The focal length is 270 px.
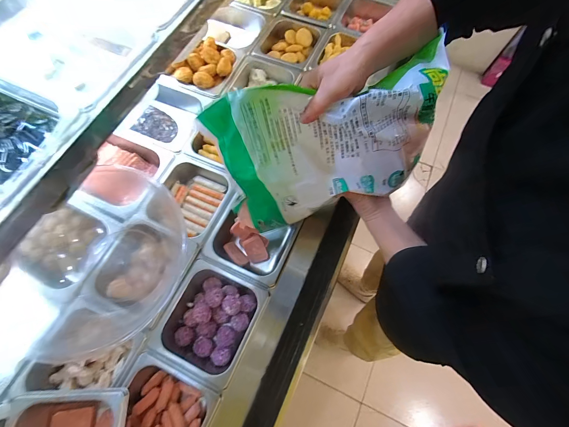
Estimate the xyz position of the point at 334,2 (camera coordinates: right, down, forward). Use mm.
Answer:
(158, -665, 858)

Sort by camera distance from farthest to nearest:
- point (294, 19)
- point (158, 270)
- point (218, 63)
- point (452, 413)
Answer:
point (452, 413) > point (294, 19) > point (218, 63) > point (158, 270)

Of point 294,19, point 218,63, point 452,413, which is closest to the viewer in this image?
point 218,63

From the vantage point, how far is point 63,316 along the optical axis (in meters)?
0.477

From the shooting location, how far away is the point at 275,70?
71.9 centimetres

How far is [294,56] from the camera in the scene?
0.745 m

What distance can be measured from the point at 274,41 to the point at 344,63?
1.768 feet

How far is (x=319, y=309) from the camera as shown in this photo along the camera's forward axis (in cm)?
49.3

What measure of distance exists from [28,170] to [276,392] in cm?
46.6

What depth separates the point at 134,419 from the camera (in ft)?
1.484

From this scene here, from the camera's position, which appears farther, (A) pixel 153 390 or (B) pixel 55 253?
(B) pixel 55 253

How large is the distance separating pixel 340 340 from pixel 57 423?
885mm

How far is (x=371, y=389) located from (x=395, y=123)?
1117 mm

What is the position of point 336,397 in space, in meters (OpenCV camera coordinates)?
(0.220, 0.777, 1.151)

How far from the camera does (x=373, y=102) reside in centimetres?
35.9

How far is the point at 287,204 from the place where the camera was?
458mm

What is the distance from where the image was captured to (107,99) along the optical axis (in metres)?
0.369

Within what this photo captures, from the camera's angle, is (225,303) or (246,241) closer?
(225,303)

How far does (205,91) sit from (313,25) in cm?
37.3

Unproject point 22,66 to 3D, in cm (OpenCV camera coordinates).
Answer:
(-54.3, -30.5, 56.5)

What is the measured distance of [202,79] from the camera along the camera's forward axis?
67.0cm

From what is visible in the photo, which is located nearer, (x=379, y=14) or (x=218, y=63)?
(x=218, y=63)

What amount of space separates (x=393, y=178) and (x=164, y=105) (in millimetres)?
615
